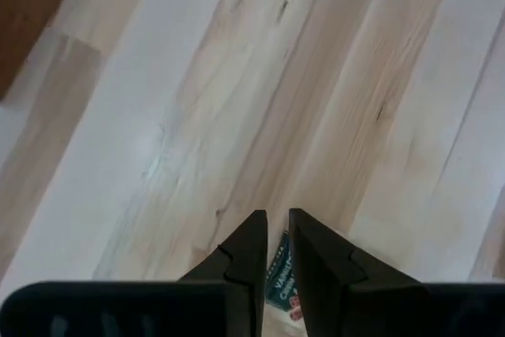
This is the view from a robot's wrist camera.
Question: To point the jaws dead-on at the mid-table sachet at <281, 277>, how much should they move horizontally and vertically in the end effector's frame? Roughly is fine.
Answer: The offset is 0.01m to the right and 0.07m down.

Question: How far in front of the end effector tip, along its axis, is the mid-table sachet at <281, 277>? Roughly is fine.
Answer: 0.05m.

